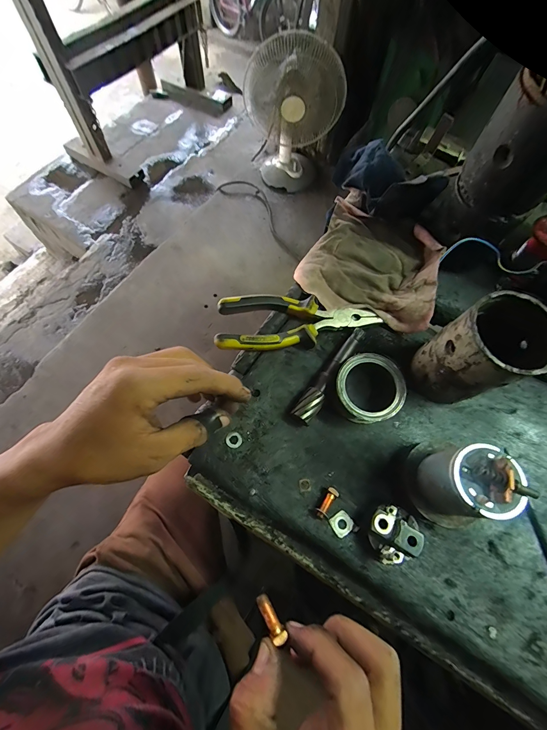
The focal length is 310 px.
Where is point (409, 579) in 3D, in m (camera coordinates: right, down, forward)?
(0.114, 0.181, 0.259)

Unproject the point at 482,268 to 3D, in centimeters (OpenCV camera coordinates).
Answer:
(25.1, -11.5, 36.9)

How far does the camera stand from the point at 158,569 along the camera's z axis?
45.2 cm

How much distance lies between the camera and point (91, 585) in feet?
1.337

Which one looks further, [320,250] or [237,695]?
[320,250]

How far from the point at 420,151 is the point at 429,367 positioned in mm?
349

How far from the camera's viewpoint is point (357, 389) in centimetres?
32.1

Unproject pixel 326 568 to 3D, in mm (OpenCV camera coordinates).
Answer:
(48, 183, 277)

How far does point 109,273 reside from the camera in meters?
1.758

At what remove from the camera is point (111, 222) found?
6.313 feet

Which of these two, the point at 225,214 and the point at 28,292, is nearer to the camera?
the point at 225,214

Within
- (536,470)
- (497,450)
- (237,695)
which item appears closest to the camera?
(237,695)

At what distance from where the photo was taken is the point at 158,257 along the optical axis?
4.776 feet

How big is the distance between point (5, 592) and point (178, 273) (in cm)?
125.3

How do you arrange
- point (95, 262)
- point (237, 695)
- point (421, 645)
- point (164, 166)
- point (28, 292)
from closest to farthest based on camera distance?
point (237, 695)
point (421, 645)
point (95, 262)
point (28, 292)
point (164, 166)

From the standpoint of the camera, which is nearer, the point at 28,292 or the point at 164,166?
the point at 28,292

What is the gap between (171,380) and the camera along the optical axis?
8.19 inches

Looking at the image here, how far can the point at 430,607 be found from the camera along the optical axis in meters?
0.252

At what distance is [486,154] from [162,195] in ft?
7.219

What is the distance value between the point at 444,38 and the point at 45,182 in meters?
2.368

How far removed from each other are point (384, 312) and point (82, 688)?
16.90 inches

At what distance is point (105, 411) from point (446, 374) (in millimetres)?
271

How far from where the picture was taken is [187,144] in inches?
89.03
